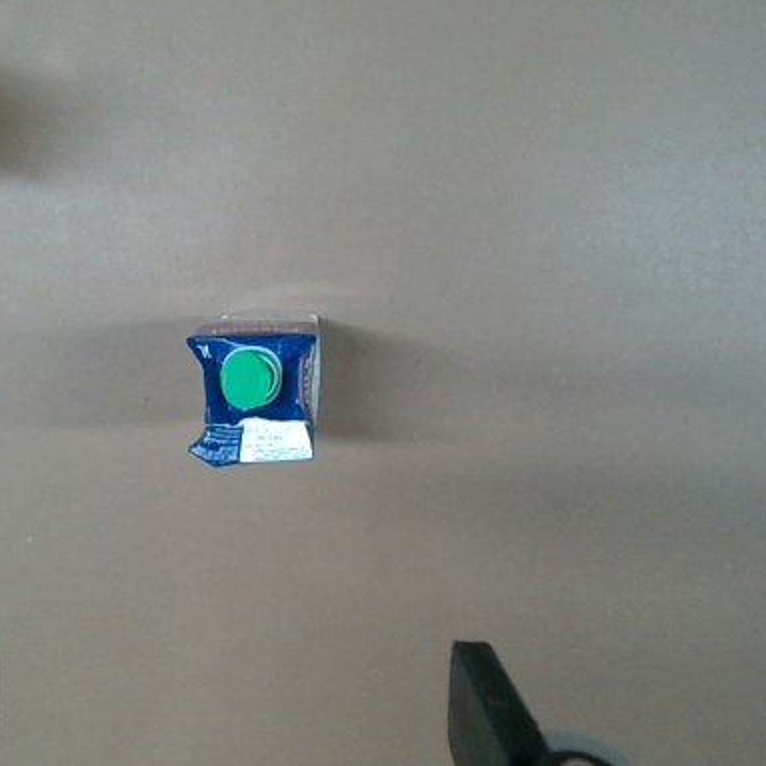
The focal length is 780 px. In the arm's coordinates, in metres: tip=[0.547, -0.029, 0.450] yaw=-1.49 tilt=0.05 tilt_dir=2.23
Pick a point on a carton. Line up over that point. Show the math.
Carton: at (257, 391)
Going straight down, the gripper lands at: (274, 450)
Error right in the picture ≈ -0.007 m
Error up in the picture ≈ 0.033 m
Picture right, in the arm's axes = (cos(yaw), sin(yaw)) = (cos(-1.49), sin(-1.49)) = (0.081, -0.997)
Picture up, in the arm's axes = (-sin(yaw), cos(yaw)) = (0.997, 0.081)
Move = error right * picture right + error up * picture up = -0.007 * (0.081, -0.997) + 0.033 * (0.997, 0.081) = (0.032, 0.010) m
Target = tip + move = (0.547, -0.029) + (0.032, 0.010) = (0.579, -0.019) m
Distance to move = sqrt(0.032^2 + 0.010^2) = 0.034 m
Lined up before moving (within 0.02 m)? 0.034 >= 0.02, so no
